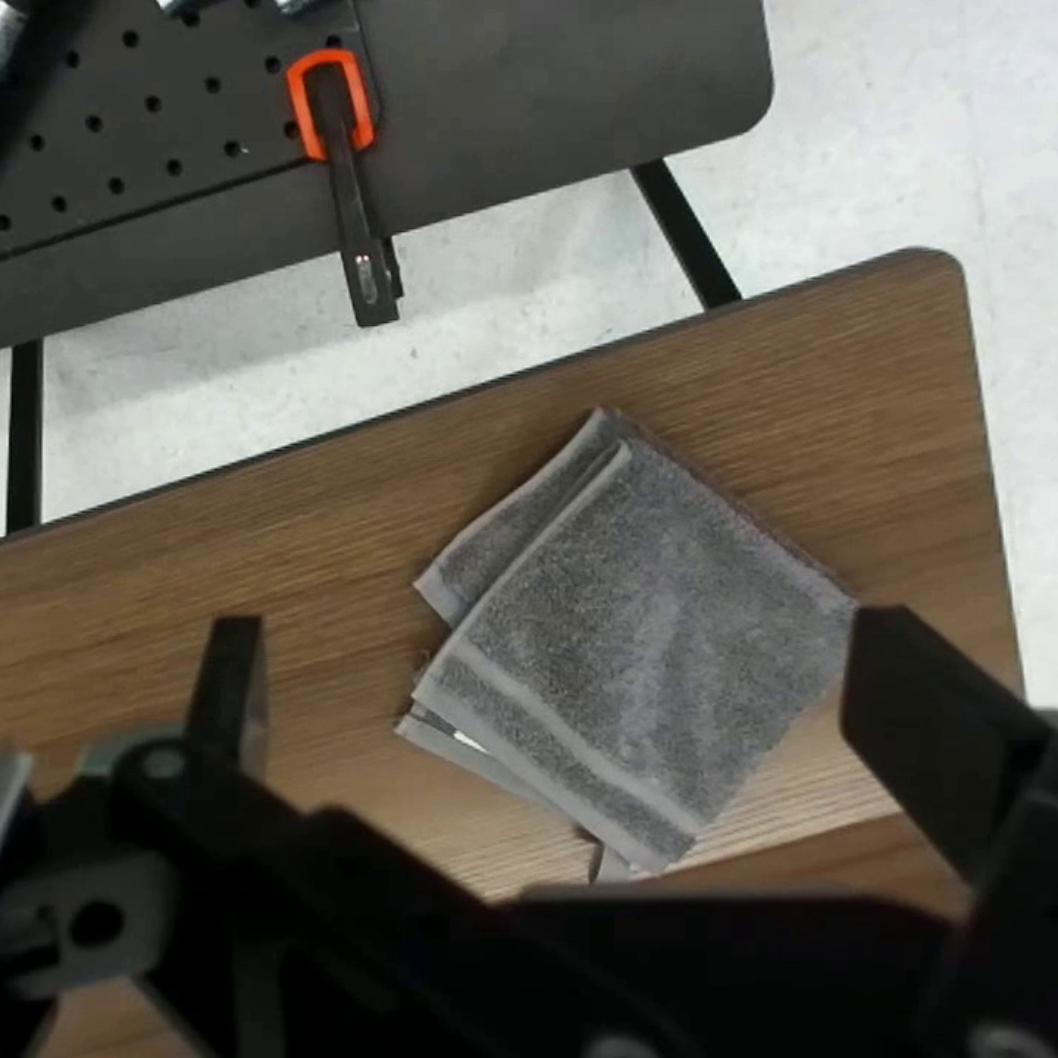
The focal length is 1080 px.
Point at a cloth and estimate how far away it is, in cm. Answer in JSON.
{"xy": [653, 638], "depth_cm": 52.5}
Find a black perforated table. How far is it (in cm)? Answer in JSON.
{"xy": [128, 149], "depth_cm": 45.9}
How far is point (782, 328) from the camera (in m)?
0.485
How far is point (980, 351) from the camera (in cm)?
113.3
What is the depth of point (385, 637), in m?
0.540
